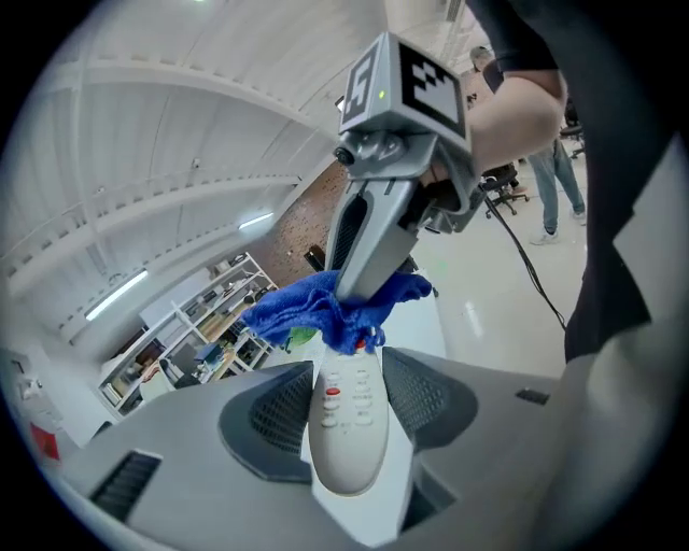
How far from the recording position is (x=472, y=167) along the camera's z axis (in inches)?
3.15

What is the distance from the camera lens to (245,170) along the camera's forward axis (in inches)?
92.78

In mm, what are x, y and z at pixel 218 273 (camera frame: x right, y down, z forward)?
(-2567, 17, 2754)

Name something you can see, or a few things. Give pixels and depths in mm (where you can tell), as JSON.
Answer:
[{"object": "remote", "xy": [345, 429]}, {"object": "cloth", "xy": [313, 307], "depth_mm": 118}]

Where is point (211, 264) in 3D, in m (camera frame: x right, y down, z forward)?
(-3.381, -0.221, 3.386)

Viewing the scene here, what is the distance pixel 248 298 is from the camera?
2.528 metres

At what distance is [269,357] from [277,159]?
12.707ft

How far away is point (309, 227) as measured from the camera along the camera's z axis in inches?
183.55

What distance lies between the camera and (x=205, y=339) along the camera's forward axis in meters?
2.085

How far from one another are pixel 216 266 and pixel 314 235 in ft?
9.059

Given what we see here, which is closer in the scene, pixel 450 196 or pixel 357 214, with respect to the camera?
pixel 450 196

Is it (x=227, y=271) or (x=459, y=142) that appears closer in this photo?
(x=459, y=142)

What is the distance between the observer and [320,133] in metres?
2.800

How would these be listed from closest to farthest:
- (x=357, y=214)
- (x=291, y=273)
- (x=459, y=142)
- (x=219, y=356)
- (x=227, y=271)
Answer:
(x=459, y=142) < (x=357, y=214) < (x=219, y=356) < (x=227, y=271) < (x=291, y=273)

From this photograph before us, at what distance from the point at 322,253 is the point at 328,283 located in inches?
192.65

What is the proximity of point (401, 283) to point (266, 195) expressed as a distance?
14.996 ft

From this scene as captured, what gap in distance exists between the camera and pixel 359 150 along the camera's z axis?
102 millimetres

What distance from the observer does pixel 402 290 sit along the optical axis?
13.1cm
